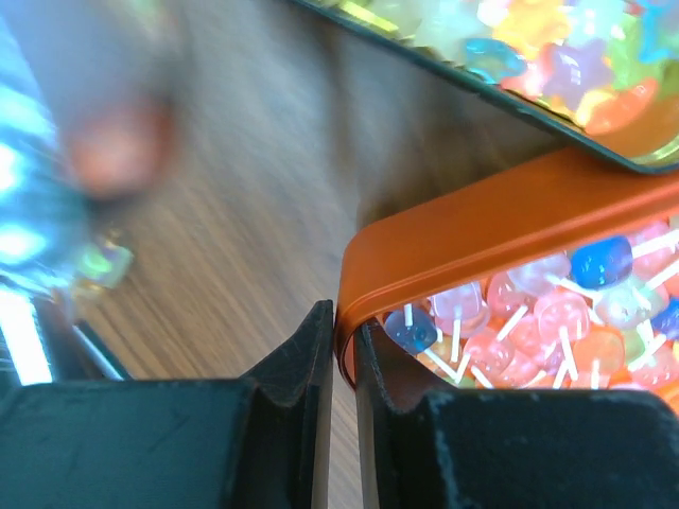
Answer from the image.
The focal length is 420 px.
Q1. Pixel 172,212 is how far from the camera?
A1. 20.6 cm

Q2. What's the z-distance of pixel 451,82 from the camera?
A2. 15.4 cm

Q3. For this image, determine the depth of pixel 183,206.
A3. 20.3 cm

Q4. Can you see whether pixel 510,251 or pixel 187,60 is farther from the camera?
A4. Pixel 187,60

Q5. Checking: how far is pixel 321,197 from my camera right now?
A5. 18.8 cm

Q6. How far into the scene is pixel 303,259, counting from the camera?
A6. 20.8 cm

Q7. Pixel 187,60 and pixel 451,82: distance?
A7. 10.5 cm

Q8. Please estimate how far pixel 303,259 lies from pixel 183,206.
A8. 6.4 cm

